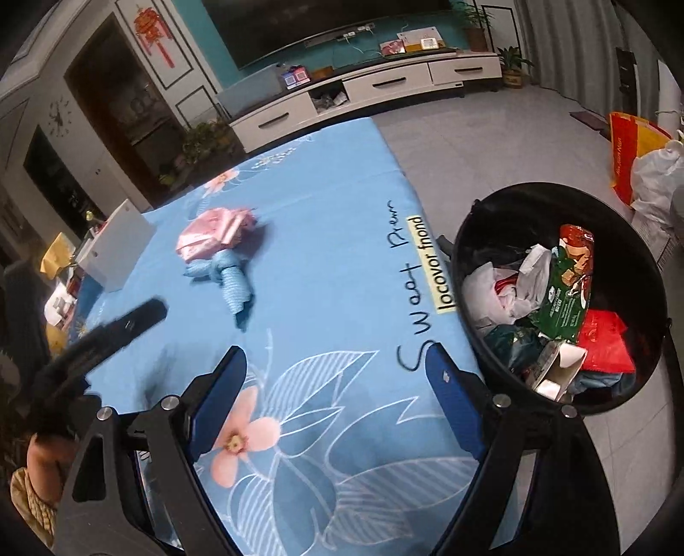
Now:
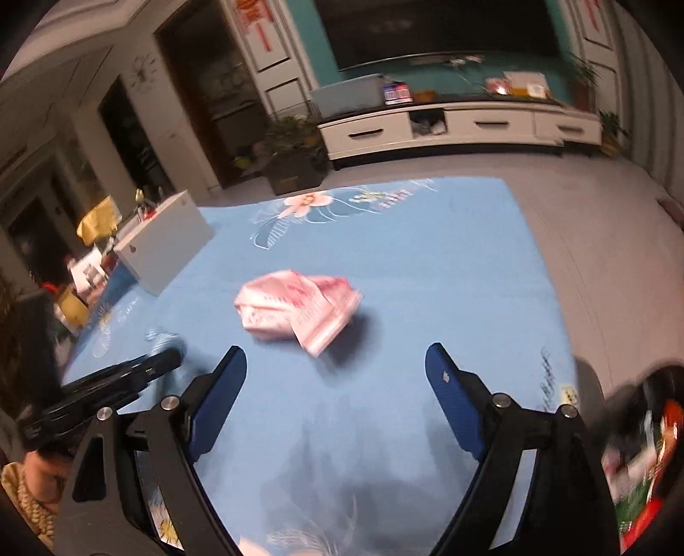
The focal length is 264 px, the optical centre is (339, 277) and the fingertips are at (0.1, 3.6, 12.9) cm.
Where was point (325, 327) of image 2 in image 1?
[229, 227]
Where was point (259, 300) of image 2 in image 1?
[192, 239]
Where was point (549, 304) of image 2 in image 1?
[394, 177]
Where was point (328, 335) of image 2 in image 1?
[232, 234]
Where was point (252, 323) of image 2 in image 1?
[190, 255]
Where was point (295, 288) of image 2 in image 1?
[213, 219]
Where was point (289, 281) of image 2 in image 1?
[208, 216]
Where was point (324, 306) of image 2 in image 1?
[229, 217]
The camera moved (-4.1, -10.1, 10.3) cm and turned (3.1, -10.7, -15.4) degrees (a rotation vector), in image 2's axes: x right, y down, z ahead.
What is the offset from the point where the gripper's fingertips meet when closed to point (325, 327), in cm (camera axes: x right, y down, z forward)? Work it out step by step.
In image 1: (229, 227)
Lens distortion: too large to triangulate
Depth by eye ≈ 18.7 cm
Right of the camera = (x − centre x) × depth / focal length = (325 − 339) × 18.7 / 264 = -1.0 cm
Down from the camera = (y − centre y) × depth / focal length = (327 − 277) × 18.7 / 264 = 3.5 cm
Offset = (right, down, depth) − fingertips = (-1.0, 3.5, 18.7) − (0.1, 3.6, 12.9) = (-1.1, -0.1, 5.8) cm
Would closing now pinch that exact spot? no
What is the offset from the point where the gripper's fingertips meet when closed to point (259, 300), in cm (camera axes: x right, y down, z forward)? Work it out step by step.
In image 1: (192, 239)
Lens distortion: too large to triangulate
Depth by eye ≈ 25.0 cm
Right of the camera ≈ -7.8 cm
Down from the camera ≈ 2.3 cm
Offset = (right, down, depth) − fingertips = (-7.8, 2.3, 25.0) − (0.1, 3.6, 12.9) = (-7.9, -1.3, 12.1) cm
Would closing now pinch that exact spot? no
